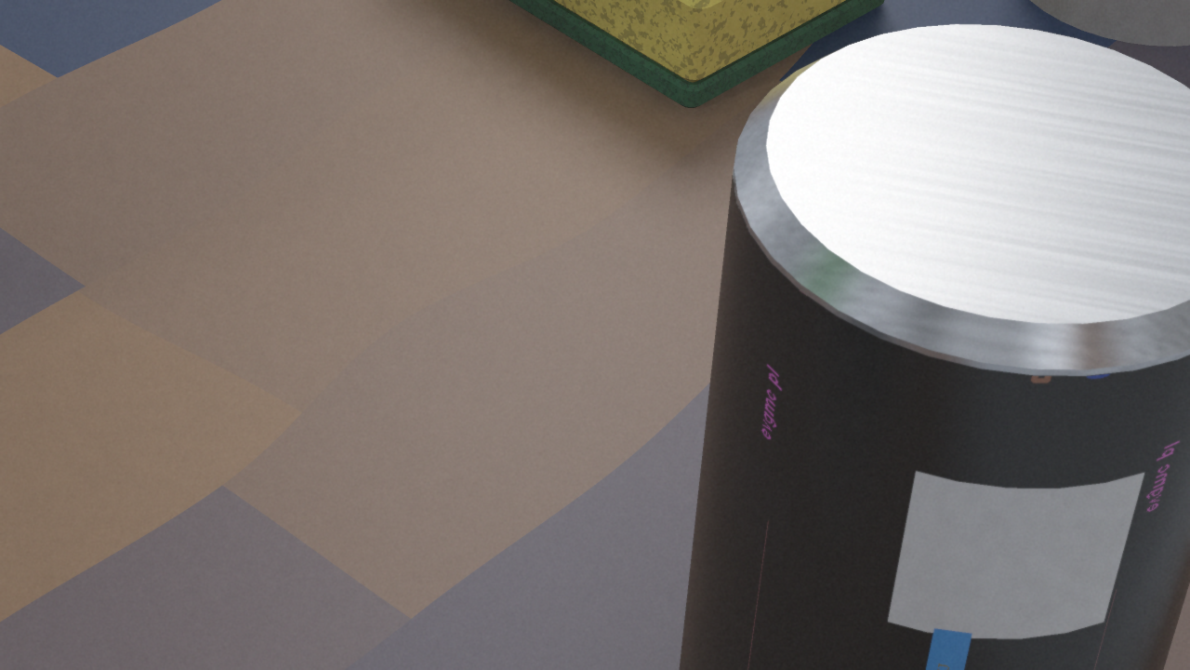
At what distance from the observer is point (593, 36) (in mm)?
527

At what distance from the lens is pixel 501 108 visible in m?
0.513

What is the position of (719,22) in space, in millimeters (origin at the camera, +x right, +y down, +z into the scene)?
(26, -65, 505)

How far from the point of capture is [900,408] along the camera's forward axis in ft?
0.999

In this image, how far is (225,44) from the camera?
52.7 centimetres

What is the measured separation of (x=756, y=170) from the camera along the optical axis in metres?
0.319

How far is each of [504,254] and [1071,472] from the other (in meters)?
0.189

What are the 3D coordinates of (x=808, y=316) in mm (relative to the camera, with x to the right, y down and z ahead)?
(27, -2, 307)

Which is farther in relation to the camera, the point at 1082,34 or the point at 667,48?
the point at 1082,34

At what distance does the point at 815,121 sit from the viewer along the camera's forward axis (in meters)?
0.326

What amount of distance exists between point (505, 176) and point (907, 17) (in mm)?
111

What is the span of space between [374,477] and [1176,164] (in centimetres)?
16.4

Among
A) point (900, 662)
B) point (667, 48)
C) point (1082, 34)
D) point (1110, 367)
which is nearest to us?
point (1110, 367)

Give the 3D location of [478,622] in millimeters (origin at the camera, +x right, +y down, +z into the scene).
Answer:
(-19, 48, 402)

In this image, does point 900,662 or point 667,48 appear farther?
point 667,48

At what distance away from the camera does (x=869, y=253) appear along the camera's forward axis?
11.98 inches

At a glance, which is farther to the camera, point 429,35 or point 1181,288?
point 429,35

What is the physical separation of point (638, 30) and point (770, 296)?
8.33 inches

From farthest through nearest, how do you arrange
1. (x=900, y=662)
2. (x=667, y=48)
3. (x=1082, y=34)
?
(x=1082, y=34) > (x=667, y=48) > (x=900, y=662)

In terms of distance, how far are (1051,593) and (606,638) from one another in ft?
0.326

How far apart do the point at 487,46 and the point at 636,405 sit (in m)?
0.120

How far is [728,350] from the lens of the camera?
1.088ft

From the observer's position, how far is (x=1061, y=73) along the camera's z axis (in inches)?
13.28
